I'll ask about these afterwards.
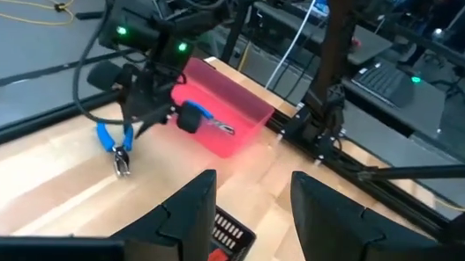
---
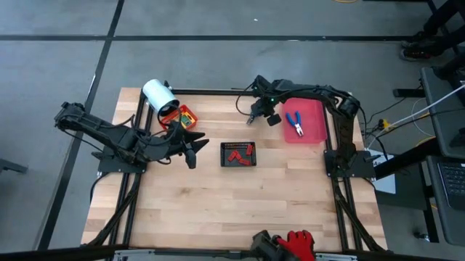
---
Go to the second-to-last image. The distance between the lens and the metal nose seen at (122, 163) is 475 mm.
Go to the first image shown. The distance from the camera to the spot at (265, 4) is 1150 mm.
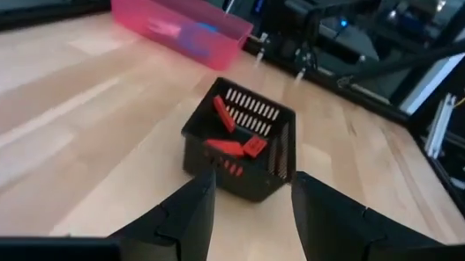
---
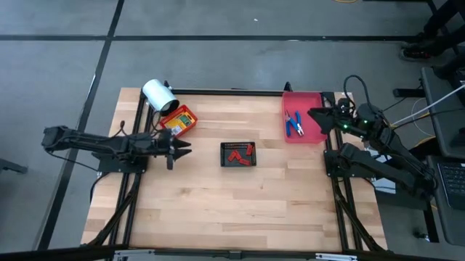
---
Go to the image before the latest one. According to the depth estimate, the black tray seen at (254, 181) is 268 mm from the camera.
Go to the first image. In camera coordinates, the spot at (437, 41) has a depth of 3249 mm.
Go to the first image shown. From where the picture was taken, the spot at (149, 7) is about 370 mm away.
